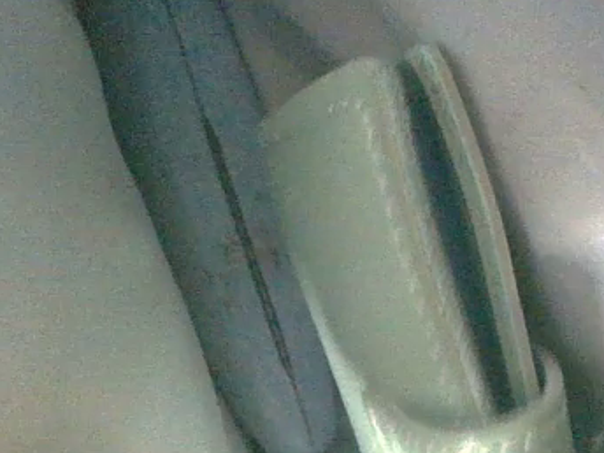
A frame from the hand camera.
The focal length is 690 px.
Input: Need depth of the point at (469,176) from the camera.
Output: ~7.9 cm.
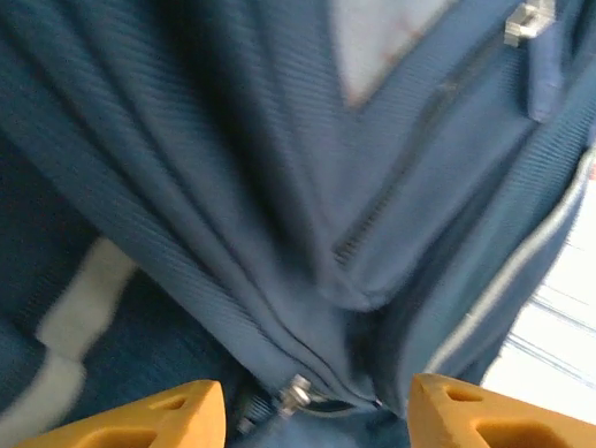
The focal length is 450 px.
Input: Need depth of the point at (459,428) from the camera.
Output: ~6.7 cm.
